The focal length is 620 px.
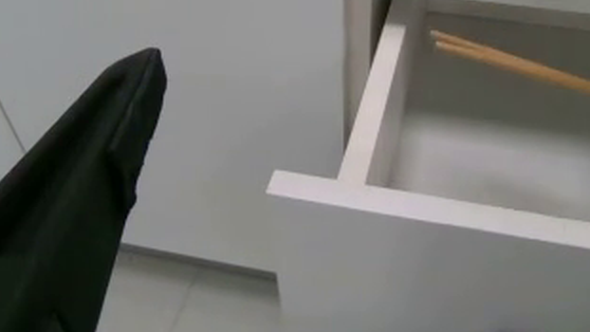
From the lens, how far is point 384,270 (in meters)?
0.366

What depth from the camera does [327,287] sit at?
39.7 cm

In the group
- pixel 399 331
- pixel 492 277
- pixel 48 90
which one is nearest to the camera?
pixel 492 277

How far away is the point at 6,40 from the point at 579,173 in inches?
21.78

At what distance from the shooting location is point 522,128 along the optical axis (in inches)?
23.22

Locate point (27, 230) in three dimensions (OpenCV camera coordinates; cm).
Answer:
(-3.6, 0.8, 9.0)

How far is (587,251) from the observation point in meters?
0.308

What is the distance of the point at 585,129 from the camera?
0.582 m

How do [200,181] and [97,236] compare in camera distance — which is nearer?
[97,236]

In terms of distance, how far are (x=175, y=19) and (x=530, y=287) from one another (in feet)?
1.181

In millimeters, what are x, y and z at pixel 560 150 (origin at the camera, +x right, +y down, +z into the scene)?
(253, -14, 569)

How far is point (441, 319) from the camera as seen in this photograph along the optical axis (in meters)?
0.389

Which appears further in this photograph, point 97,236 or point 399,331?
point 399,331

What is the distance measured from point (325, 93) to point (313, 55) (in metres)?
0.041

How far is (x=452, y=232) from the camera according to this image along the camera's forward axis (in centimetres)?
32.6

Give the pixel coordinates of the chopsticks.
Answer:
[534, 71]

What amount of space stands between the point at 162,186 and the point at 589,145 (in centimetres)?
45.2

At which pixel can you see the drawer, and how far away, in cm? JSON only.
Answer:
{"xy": [516, 258], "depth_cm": 32.6}

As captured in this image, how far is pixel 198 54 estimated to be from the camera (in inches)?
21.95
